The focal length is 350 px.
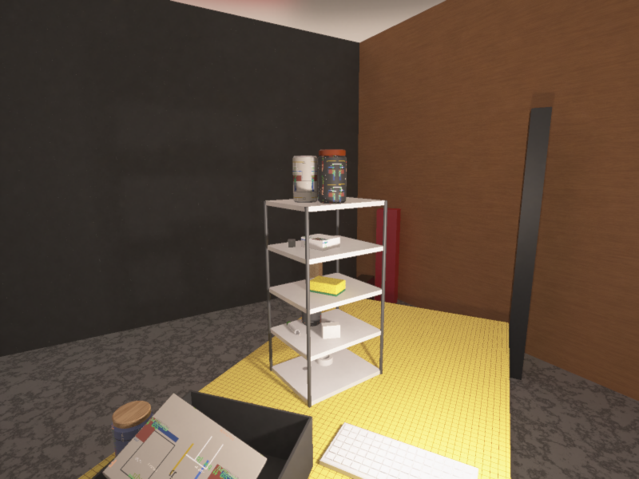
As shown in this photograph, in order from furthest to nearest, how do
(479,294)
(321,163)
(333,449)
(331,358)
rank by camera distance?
(479,294), (331,358), (321,163), (333,449)

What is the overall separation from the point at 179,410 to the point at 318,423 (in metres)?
0.389

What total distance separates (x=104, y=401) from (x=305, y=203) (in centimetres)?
183.9

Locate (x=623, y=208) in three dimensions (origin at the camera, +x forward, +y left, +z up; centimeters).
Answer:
(190.2, -162.9, 16.5)

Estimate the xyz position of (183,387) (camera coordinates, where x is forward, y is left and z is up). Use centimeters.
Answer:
(209.0, 80.2, -87.2)

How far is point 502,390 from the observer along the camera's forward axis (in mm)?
1006

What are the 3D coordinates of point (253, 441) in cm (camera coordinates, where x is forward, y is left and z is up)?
(78.6, 14.6, -44.8)

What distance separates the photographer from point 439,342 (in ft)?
4.235

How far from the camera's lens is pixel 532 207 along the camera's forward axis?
1.950 metres

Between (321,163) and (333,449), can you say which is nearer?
(333,449)

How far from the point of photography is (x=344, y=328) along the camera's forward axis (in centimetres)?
108.4

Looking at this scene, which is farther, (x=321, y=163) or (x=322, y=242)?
(x=322, y=242)

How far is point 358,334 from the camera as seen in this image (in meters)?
1.042

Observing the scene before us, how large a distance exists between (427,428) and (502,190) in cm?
205.3

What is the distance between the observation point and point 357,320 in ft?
3.743

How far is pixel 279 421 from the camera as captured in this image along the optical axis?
754 mm

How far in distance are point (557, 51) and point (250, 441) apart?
2550mm

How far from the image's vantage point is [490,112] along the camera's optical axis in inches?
97.37

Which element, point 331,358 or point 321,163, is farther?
point 331,358

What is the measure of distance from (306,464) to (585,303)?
2.126 metres

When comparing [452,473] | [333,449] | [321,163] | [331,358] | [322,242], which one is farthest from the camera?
[331,358]

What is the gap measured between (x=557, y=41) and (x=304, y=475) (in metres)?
2.565

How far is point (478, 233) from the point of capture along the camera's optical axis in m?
2.659
